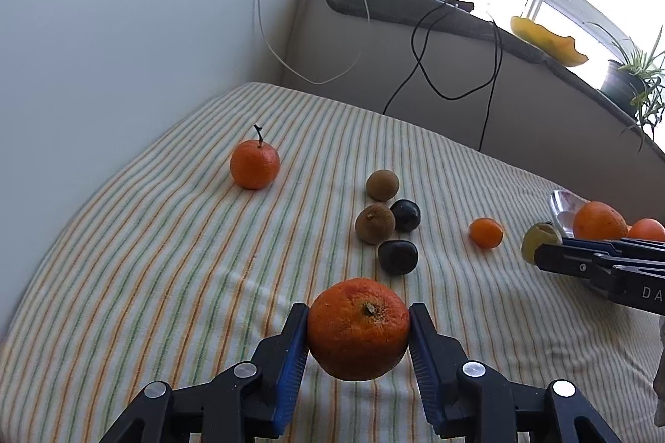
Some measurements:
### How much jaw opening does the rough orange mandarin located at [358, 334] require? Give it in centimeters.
It measures about 3.5 centimeters.

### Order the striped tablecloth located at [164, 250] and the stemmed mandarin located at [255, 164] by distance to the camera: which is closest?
It's the striped tablecloth.

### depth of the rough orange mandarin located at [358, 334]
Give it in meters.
0.094 meters, roughly.

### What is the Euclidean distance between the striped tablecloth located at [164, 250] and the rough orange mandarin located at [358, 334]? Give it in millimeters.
About 126 millimeters, straight-line.

